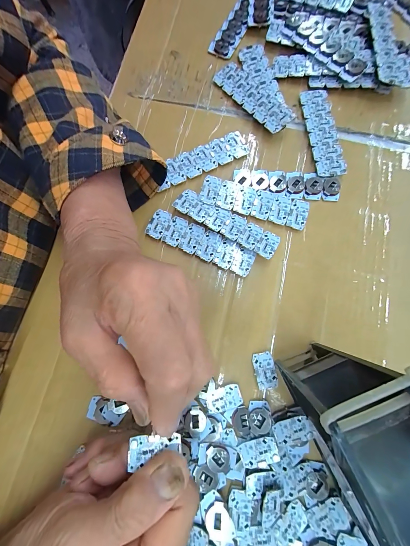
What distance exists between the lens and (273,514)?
0.170 metres

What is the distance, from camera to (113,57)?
2.070 ft

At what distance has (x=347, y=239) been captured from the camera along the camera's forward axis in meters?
0.225

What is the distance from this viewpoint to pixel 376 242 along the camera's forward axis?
22.3cm

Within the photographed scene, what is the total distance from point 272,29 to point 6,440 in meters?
0.503

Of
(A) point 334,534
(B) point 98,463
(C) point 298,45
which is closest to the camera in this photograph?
(B) point 98,463

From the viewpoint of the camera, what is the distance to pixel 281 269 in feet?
0.723

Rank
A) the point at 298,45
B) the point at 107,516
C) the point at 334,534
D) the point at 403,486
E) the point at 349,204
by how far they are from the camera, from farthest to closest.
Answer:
1. the point at 298,45
2. the point at 349,204
3. the point at 334,534
4. the point at 107,516
5. the point at 403,486

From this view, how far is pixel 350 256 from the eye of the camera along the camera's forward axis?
0.222 m

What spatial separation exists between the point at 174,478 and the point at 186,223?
0.623 feet

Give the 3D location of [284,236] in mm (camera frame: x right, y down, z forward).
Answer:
(79, -37, 226)

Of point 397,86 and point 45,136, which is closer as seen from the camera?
point 45,136

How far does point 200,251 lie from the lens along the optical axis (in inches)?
8.64

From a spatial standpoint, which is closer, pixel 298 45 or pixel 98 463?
pixel 98 463

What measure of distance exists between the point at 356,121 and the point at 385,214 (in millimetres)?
114

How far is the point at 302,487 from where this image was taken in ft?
0.580

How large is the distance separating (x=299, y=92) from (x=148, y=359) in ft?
1.048

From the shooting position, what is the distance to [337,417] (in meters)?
0.088

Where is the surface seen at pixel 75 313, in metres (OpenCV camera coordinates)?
(-0.070, 0.022, 0.123)

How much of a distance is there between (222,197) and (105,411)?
21.8 cm

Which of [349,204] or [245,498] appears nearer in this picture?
[245,498]

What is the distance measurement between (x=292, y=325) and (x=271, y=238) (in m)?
0.084

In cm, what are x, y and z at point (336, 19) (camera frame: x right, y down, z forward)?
(15.5, -30.0, 26.9)
